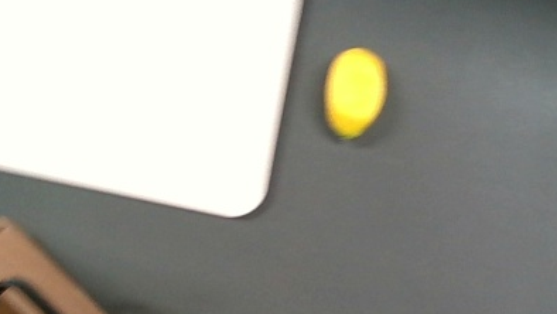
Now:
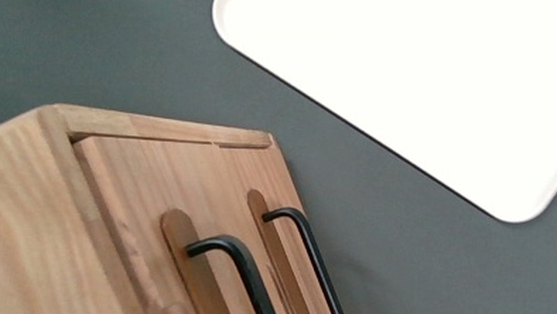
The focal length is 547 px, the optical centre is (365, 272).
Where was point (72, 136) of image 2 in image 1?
out of view
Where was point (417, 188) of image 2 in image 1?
[154, 216]
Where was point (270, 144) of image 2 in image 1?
[4, 227]
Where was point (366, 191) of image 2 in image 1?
[112, 236]
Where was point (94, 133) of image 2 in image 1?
out of view
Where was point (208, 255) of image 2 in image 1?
out of view
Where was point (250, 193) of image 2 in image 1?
out of view
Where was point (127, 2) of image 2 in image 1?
out of view
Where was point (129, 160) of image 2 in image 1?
out of view
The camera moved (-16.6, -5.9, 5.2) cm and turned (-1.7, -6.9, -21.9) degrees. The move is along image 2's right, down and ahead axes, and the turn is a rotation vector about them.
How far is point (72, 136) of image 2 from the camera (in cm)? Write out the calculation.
In image 1: out of view, so can't triangulate
Depth by eye ≈ 26.0 cm
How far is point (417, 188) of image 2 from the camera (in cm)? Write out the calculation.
In image 1: (154, 216)
Lens distortion: small
Corrected for the turn = (154, 216) rotated by (1.7, 6.9, 21.9) degrees = (262, 142)
Shift in x = 262 − 417 = -155 px
Pixels from centre = 262 − 365 = -103 px
Depth = (focal length × move right − pixels from centre × move ahead) / shift = (547 × (-16.6) − (-103) × 5.2) / (-155) = (-9080.2 − (-535.6)) / (-155) = -8544.6 / (-155) = 55.1 cm
